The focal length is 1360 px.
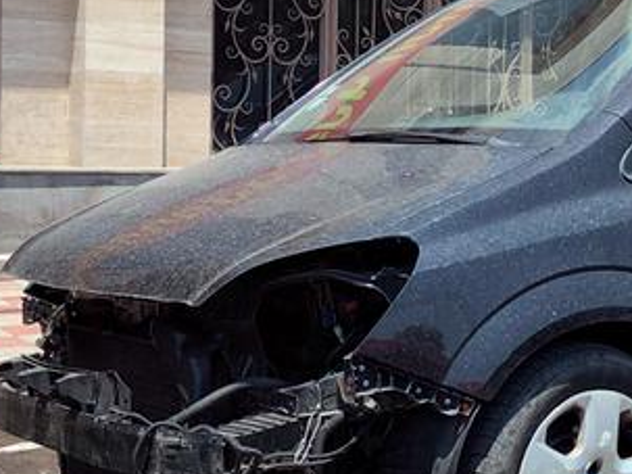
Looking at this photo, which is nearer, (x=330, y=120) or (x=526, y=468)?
(x=526, y=468)

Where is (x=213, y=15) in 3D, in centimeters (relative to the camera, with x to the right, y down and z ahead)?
(-82, -178, 1090)

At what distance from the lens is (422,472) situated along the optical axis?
308 centimetres

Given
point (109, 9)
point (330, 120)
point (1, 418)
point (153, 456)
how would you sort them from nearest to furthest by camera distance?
1. point (153, 456)
2. point (1, 418)
3. point (330, 120)
4. point (109, 9)

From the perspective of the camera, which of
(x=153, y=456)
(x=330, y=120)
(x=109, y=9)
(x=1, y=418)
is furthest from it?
(x=109, y=9)

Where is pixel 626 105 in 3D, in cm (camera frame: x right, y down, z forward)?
(81, -34, 350)

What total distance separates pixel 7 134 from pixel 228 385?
7176 mm

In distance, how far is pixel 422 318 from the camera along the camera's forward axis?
3.06m

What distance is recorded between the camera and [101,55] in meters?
10.1

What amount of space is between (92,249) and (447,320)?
3.33 feet

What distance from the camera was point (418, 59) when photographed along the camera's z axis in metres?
4.45

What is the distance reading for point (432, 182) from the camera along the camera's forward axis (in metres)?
3.34

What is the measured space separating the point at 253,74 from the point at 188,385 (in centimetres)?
806

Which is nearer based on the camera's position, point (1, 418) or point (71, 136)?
point (1, 418)

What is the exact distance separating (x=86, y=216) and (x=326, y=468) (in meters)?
1.23

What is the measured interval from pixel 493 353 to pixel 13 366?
1.38m

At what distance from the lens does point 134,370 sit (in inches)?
138

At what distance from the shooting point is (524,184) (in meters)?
3.28

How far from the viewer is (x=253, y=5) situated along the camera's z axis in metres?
11.1

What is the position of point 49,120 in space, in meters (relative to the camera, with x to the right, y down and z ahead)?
(-1.98, -0.87, 10.17)

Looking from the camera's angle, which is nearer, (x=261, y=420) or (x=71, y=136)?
(x=261, y=420)

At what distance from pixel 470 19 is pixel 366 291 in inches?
65.7

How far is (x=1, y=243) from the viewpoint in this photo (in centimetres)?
972
